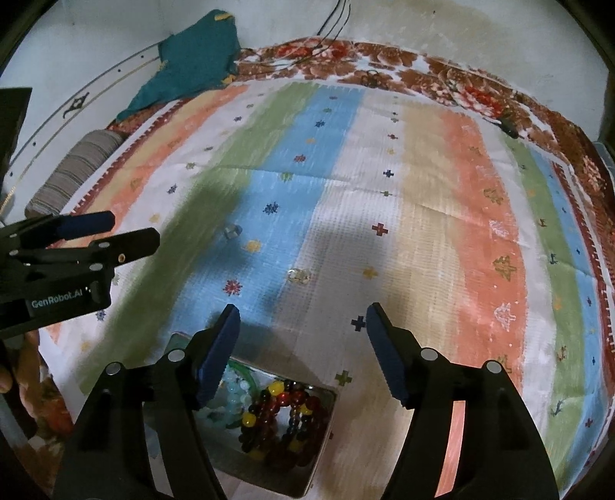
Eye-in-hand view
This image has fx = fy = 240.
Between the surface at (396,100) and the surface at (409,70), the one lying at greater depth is the surface at (409,70).
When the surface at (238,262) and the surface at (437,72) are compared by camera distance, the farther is the surface at (437,72).
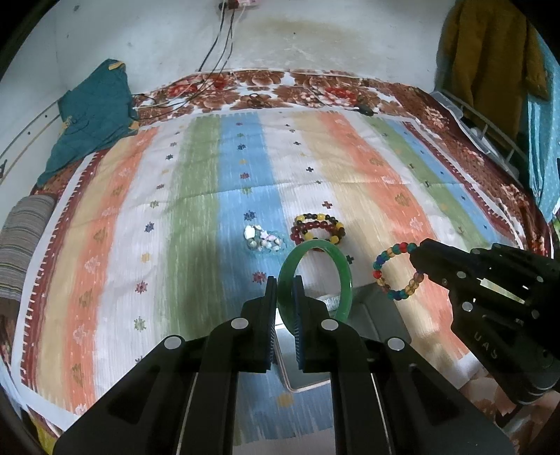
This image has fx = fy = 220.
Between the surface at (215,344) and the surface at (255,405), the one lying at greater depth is the surface at (255,405).
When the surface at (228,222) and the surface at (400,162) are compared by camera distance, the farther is the surface at (400,162).
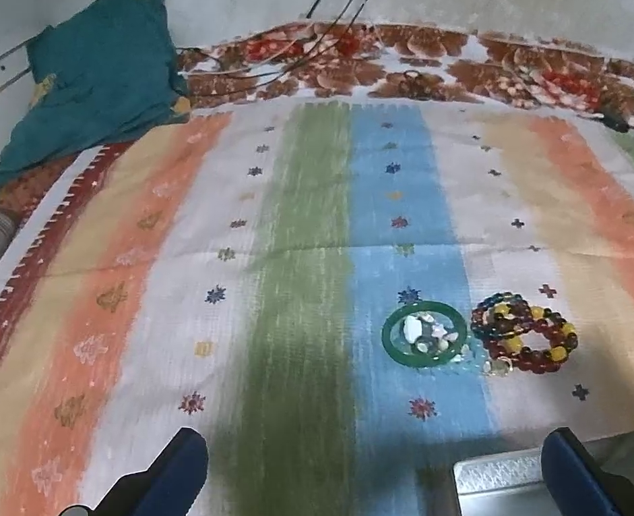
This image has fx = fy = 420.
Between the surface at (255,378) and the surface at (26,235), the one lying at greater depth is the surface at (26,235).
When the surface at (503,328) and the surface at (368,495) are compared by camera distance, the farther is the surface at (503,328).
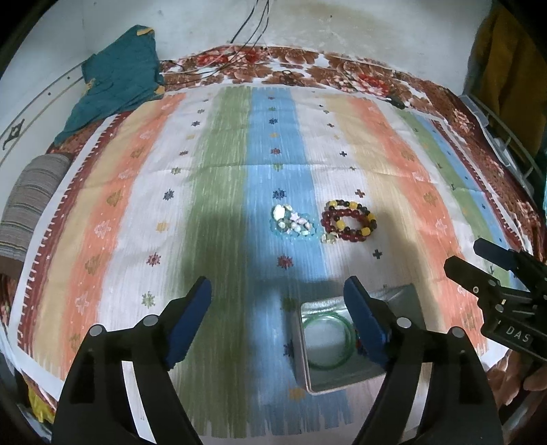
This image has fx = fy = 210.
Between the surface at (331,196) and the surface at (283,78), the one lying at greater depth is the surface at (283,78).
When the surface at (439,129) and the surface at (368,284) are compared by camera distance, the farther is the surface at (439,129).
